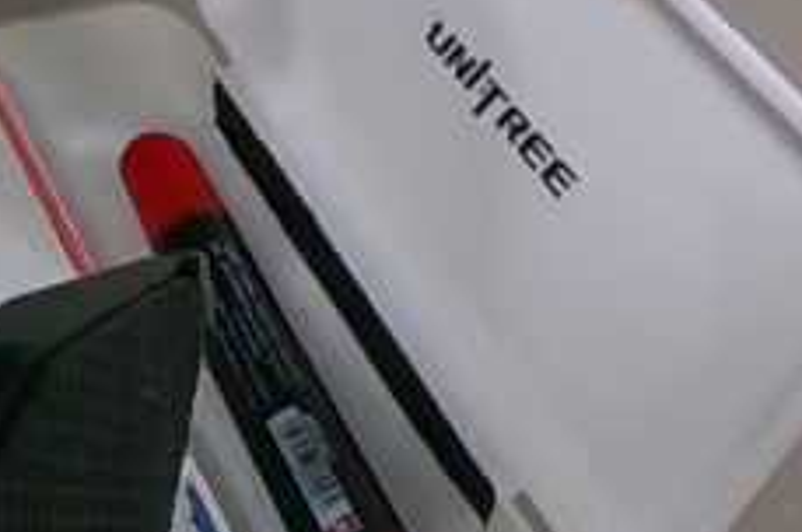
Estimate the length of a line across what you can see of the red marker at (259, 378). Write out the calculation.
Actual size ≈ 1.7 cm
Edges: (224, 398), (304, 355)
Apparent size = √((304 − 224)² + (398 − 355)²) = 91 px
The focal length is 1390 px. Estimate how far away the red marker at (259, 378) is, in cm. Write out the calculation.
Distance from the camera = focal length × actual size ÷ apparent size = 1390 × 1.7 ÷ 91 = 26.0 cm
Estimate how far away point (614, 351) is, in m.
0.241
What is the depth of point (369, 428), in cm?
27.4
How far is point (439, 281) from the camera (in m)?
0.275
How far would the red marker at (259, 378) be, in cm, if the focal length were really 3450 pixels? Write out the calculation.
Distance from the camera = focal length × actual size ÷ apparent size = 3450 × 1.7 ÷ 91 = 64.5 cm
